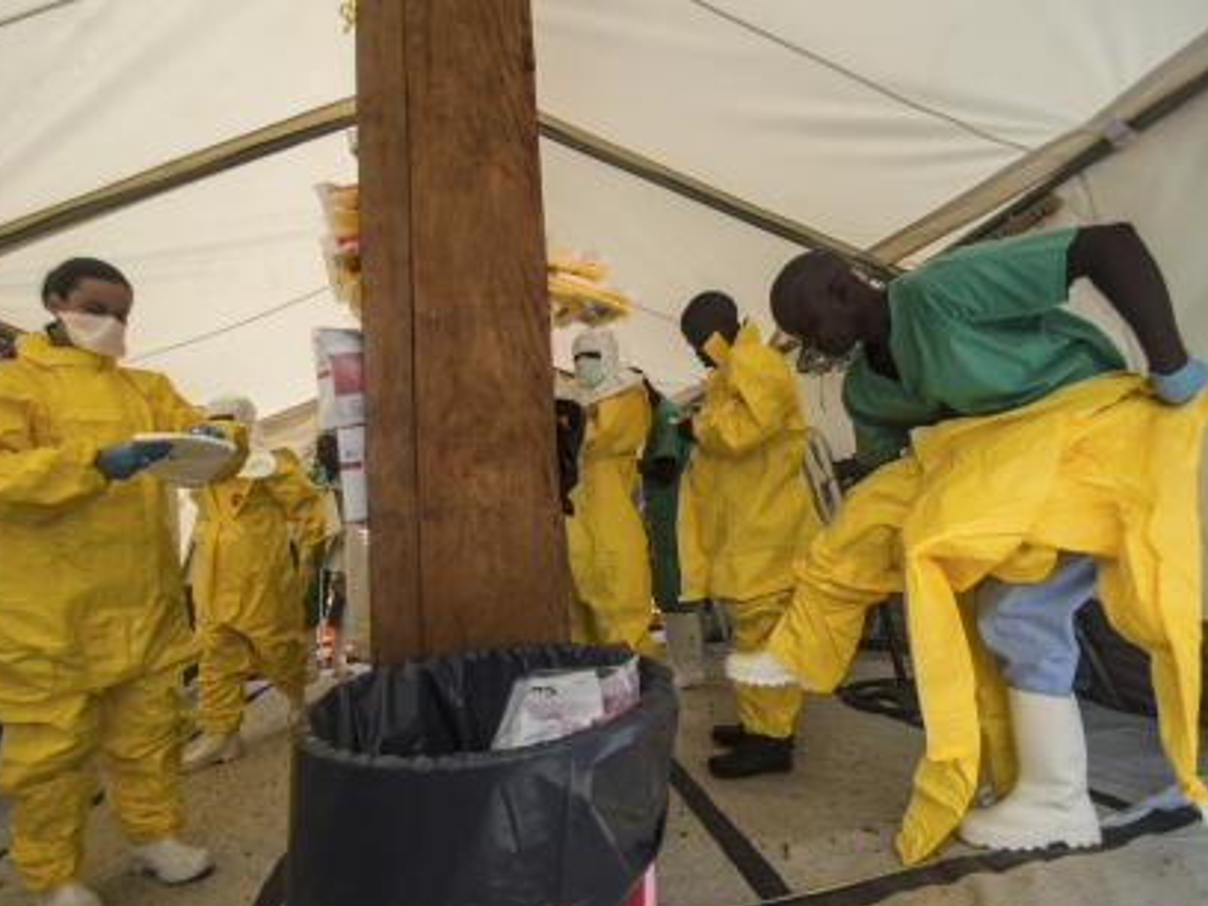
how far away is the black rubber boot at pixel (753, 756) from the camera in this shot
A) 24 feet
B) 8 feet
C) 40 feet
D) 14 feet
B
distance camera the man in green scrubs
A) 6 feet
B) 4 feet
A
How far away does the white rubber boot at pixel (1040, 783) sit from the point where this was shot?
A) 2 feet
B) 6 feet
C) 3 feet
B
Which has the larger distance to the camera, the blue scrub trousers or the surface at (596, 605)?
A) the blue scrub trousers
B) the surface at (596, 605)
B
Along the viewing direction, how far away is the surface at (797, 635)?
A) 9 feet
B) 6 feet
B
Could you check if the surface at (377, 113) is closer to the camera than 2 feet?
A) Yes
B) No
B
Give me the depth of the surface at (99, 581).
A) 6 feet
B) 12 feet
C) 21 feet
A
